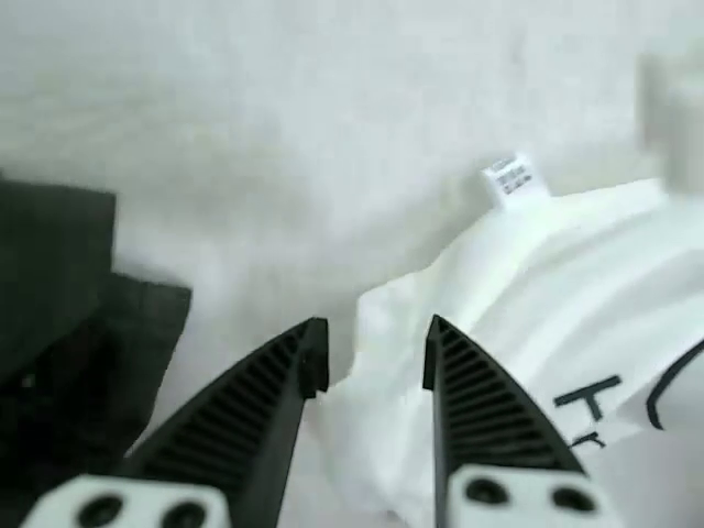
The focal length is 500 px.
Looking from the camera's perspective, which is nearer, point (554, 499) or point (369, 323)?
point (554, 499)

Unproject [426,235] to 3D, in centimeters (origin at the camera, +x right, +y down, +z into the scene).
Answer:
(2.3, -0.8, 15.3)

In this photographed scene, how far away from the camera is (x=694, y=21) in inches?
5.01

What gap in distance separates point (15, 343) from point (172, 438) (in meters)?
0.07

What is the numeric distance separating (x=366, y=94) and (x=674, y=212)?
10.0 cm

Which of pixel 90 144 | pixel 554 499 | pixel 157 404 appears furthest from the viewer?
pixel 157 404

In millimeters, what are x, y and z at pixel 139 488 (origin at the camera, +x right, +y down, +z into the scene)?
(-31, 33, 73)

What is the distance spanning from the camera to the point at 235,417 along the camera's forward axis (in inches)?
3.76

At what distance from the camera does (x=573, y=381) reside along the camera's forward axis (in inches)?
6.80

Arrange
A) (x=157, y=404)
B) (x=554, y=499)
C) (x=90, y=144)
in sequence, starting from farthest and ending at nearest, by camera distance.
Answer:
(x=157, y=404), (x=90, y=144), (x=554, y=499)

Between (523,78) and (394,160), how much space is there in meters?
0.04

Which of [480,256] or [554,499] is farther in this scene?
[480,256]

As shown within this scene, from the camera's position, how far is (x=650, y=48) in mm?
130

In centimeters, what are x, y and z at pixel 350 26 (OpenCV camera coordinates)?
(0.0, -5.9, 12.5)

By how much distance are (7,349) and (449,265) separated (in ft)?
0.41

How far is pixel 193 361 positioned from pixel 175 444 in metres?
0.09

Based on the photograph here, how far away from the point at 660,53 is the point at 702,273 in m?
0.07

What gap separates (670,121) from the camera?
0.455ft

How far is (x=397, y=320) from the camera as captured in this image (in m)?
0.16

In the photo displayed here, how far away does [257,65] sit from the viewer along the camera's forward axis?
0.422 feet

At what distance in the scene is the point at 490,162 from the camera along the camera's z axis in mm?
142

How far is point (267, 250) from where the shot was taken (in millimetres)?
153
